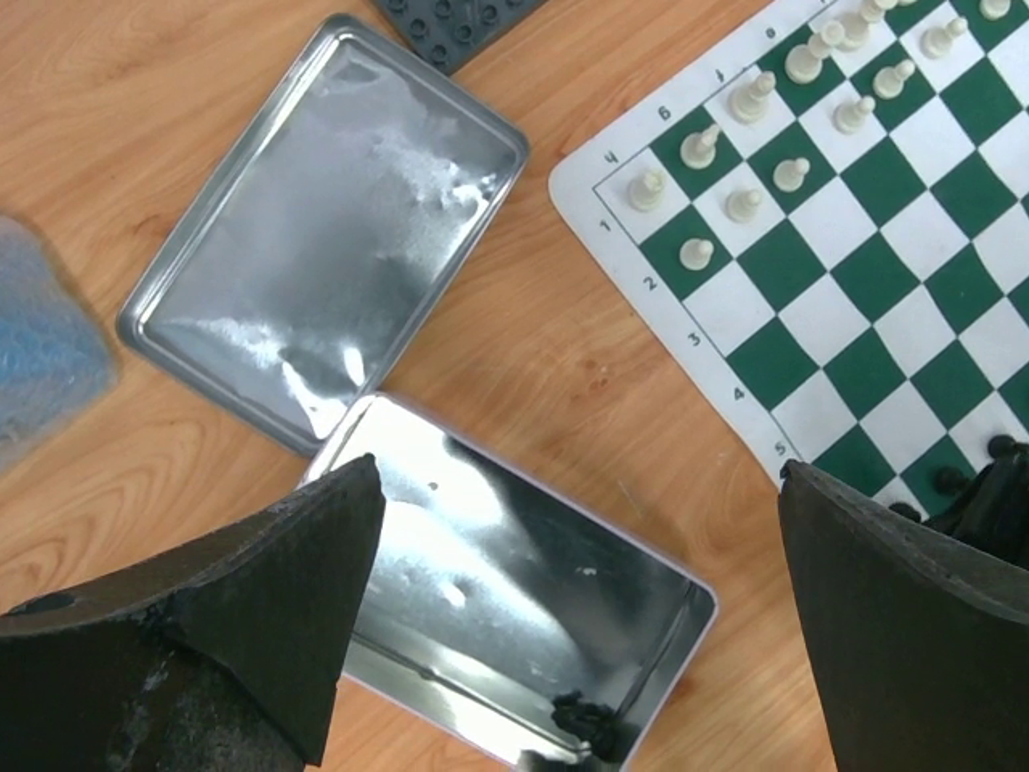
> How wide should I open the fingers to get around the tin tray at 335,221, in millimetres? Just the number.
122
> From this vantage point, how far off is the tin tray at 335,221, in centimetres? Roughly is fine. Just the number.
34
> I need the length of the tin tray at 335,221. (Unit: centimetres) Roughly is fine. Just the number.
19
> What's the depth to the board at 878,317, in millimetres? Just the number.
374
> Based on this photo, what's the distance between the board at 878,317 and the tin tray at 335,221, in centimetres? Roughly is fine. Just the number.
29
